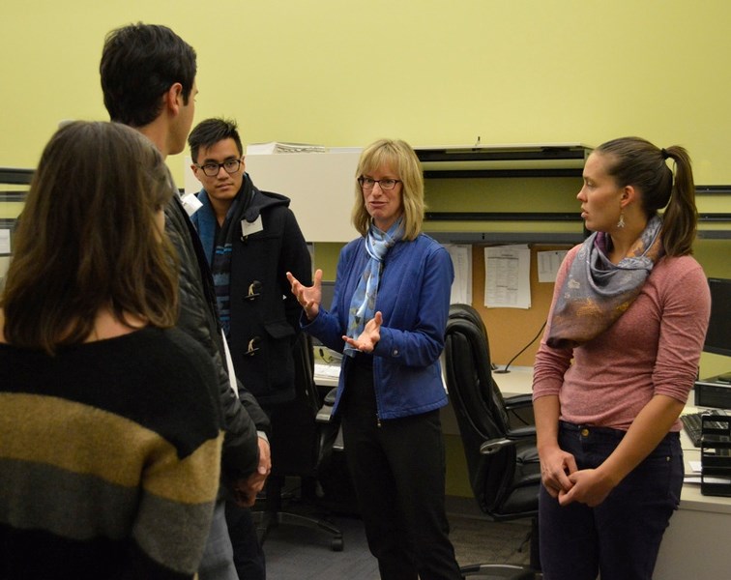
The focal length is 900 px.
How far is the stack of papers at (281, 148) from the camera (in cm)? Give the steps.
Edges: (245, 150), (324, 146)
True size ≈ 34.3 cm
Size in pixels = sqrt((324 - 245)^2 + (150 - 146)^2) = 79 px
Depth = focal length * true size / size in pixels = 900 * 34.3 / 79 = 390.8 cm
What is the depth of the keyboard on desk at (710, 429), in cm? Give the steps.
Edges: (682, 428), (730, 428)
True size ≈ 14.9 cm
Size in pixels = 730 - 682 = 48 px
Depth = focal length * true size / size in pixels = 900 * 14.9 / 48 = 279.4 cm
